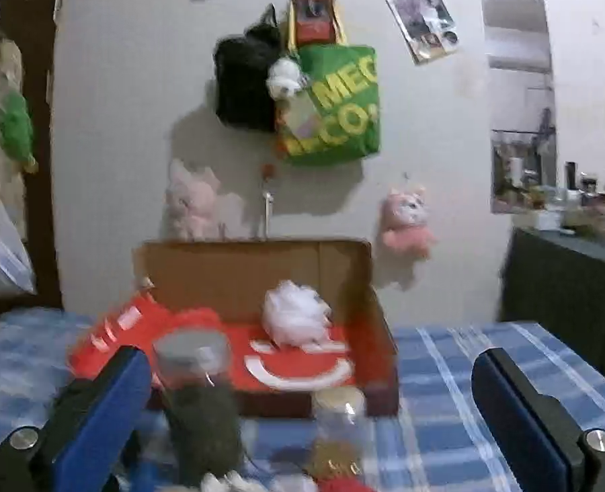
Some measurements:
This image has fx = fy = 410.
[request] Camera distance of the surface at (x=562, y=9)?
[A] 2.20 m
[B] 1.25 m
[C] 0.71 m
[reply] B
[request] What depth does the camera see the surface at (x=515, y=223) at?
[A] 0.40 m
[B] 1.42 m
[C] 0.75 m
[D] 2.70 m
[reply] B
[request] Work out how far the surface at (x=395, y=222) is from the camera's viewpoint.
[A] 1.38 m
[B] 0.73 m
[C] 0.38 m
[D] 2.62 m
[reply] A
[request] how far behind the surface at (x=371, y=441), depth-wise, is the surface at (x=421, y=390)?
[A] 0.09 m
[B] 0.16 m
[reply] A
